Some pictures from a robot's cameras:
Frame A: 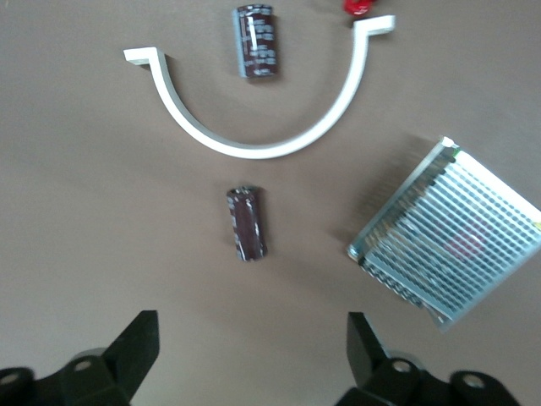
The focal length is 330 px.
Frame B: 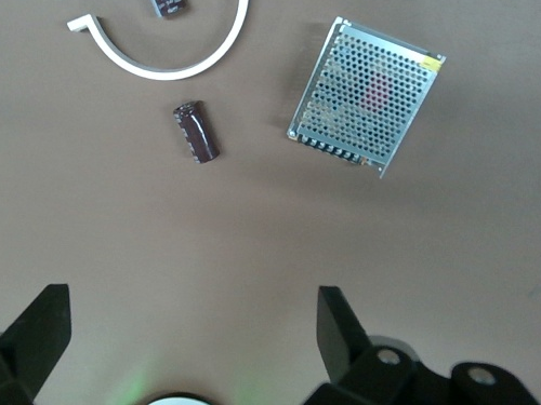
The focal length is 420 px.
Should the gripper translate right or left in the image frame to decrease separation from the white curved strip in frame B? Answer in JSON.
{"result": "left"}
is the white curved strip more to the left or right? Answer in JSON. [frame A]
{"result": "right"}
